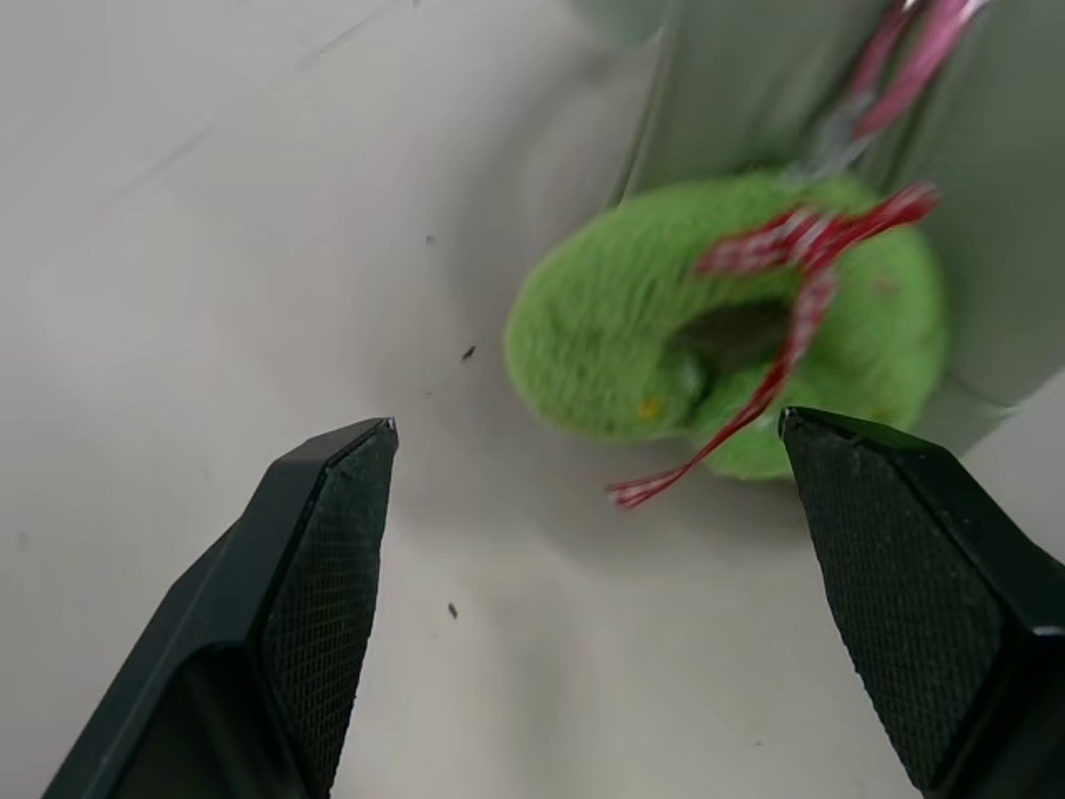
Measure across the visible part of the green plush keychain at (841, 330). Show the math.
Physical span ≈ 5.8 cm
Opposite edges: (732, 179), (910, 425)
Apparent span = √((910 − 732)² + (425 − 179)²) = 304 px
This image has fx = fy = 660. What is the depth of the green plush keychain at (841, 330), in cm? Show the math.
Distance from the camera = focal length × physical span / apparent span = 660 × 5.8 / 304 = 12.6 cm
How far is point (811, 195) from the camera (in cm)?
11.3
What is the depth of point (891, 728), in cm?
7.3
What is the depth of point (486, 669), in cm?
15.8
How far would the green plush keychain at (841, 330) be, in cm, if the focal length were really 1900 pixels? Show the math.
Distance from the camera = focal length × physical span / apparent span = 1900 × 5.8 / 304 = 36.2 cm
